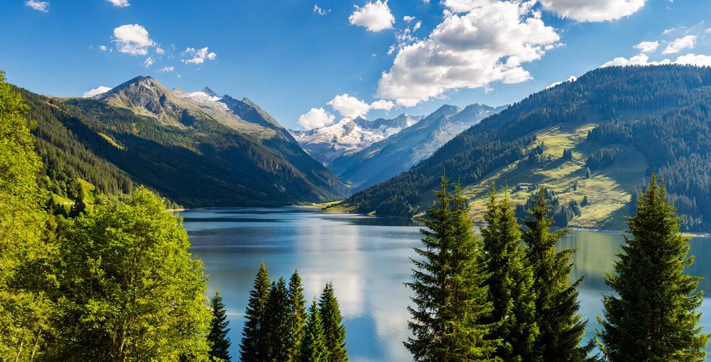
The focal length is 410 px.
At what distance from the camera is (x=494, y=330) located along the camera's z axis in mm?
24391

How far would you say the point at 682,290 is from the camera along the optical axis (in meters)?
21.2

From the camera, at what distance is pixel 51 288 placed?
67.6 ft

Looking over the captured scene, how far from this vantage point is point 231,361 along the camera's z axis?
1928 inches

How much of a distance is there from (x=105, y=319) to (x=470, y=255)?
1768 cm

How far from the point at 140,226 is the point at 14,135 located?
9.16 m

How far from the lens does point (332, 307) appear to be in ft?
137

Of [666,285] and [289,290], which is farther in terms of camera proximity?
[289,290]

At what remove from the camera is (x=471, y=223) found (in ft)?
76.2

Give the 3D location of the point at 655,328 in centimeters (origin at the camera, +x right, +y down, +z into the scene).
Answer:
(1555, 764, 2145)

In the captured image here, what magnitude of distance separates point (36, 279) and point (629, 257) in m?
30.9

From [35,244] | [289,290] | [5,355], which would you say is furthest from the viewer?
[289,290]

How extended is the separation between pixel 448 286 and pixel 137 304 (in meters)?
15.3

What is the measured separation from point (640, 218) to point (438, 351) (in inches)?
529

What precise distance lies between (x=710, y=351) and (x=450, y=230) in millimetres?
52570

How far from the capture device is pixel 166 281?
1991 centimetres

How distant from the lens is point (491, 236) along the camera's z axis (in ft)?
82.8

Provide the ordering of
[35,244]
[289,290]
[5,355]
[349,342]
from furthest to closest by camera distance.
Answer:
1. [349,342]
2. [289,290]
3. [35,244]
4. [5,355]

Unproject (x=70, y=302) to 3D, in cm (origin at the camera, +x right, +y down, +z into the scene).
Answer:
(-1262, 539, 1834)

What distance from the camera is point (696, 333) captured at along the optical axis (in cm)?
2142

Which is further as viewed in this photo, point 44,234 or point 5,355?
point 44,234

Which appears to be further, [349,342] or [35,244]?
[349,342]

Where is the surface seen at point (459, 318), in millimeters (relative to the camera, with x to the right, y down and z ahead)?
(5454, 7193, 21625)
